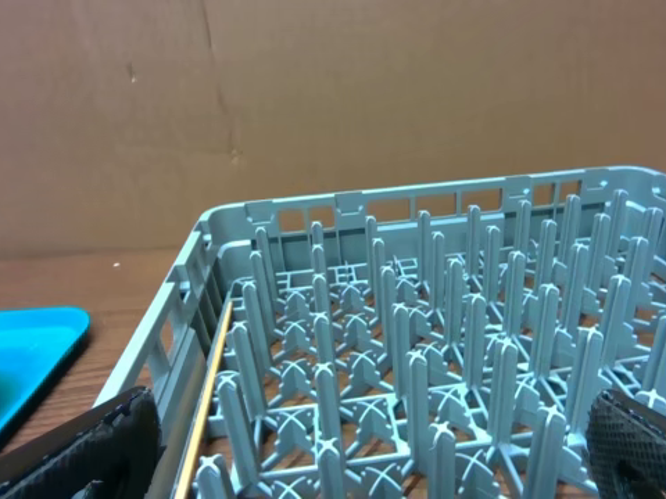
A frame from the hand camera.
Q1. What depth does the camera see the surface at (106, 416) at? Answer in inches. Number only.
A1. 3.2

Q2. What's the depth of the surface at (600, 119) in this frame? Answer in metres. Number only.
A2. 0.549

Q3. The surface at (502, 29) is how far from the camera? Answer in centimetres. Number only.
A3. 51.1

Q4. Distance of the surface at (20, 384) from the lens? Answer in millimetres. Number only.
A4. 406

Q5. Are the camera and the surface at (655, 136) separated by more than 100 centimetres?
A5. no

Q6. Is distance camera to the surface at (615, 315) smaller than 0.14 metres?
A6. no

